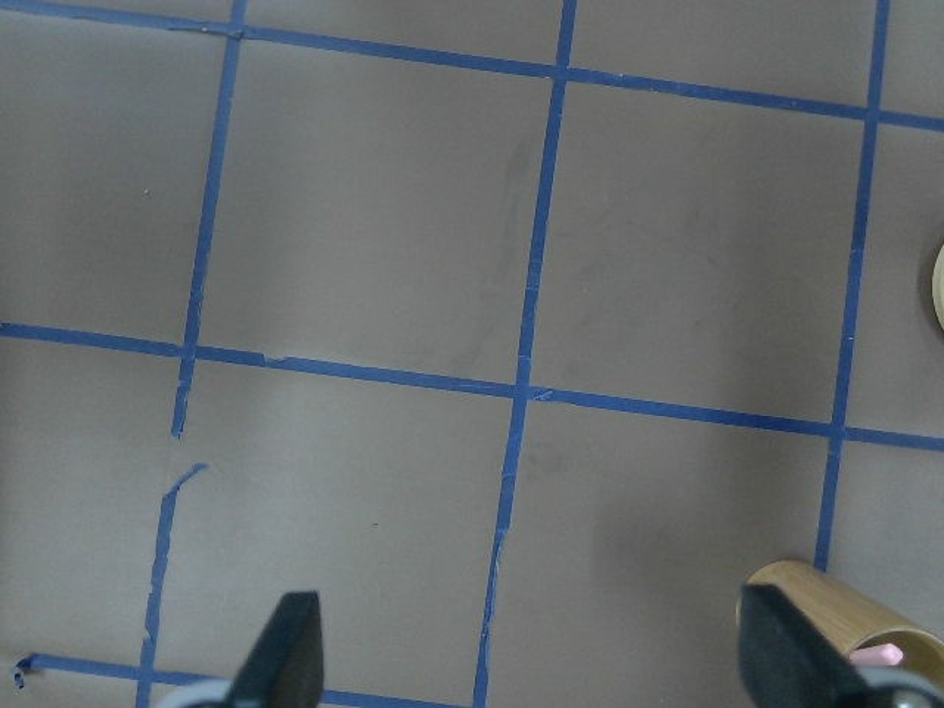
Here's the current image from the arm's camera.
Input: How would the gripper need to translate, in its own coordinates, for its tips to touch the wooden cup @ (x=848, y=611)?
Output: right by 21.2 centimeters; down by 12.0 centimeters; forward by 23.9 centimeters
